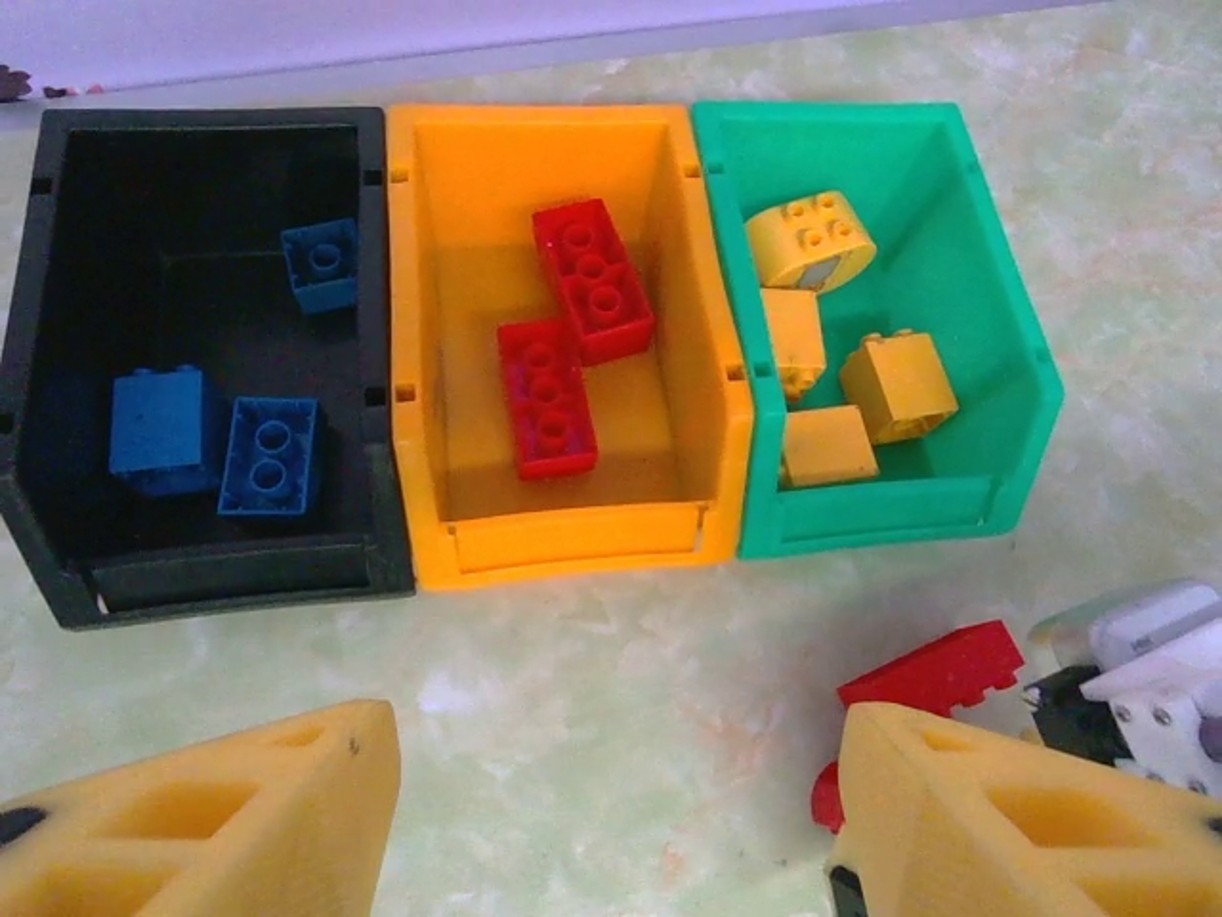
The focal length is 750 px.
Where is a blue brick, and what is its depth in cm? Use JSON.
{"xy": [273, 476], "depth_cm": 29.3}
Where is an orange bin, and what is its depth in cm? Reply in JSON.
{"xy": [472, 170], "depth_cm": 30.9}
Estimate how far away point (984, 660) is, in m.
0.288
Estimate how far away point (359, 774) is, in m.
0.081
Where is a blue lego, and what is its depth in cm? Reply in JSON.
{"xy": [167, 415], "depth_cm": 28.0}
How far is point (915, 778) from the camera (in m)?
0.072
